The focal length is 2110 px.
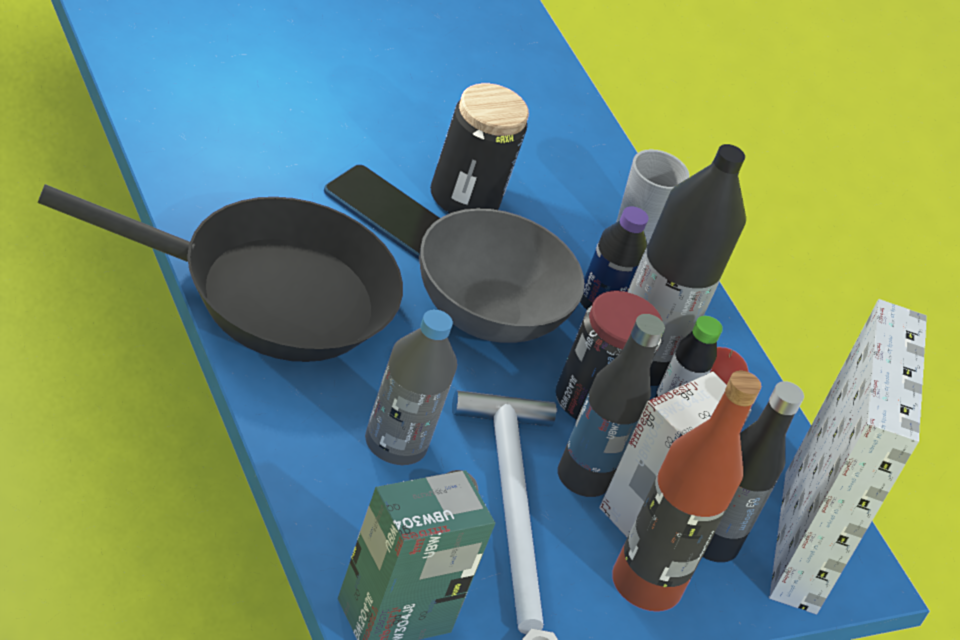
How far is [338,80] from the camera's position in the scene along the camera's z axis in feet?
8.680

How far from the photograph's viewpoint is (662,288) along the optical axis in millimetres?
2295

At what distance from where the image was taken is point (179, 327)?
3123 mm

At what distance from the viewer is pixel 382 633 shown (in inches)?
78.92

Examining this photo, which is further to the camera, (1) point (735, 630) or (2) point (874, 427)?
(1) point (735, 630)

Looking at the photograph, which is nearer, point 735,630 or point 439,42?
point 735,630

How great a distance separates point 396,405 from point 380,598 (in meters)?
0.252

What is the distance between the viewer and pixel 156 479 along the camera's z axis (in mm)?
2902

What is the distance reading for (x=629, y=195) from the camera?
250.9 centimetres

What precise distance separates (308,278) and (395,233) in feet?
0.456

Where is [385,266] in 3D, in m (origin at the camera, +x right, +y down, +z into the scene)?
(-0.106, -0.060, 2.366)

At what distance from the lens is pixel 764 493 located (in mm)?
2151

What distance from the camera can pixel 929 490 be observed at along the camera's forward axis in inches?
129.60

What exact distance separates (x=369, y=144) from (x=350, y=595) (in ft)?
2.382

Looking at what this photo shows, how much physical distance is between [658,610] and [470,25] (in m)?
0.971

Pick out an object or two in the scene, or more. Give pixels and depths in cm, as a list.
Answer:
- bottle (616,256): 239.2 cm

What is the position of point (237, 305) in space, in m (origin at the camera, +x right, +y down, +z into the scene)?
(-0.265, -0.016, 2.304)

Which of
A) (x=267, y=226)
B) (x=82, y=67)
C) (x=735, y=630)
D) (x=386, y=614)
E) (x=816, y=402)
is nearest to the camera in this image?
(x=386, y=614)
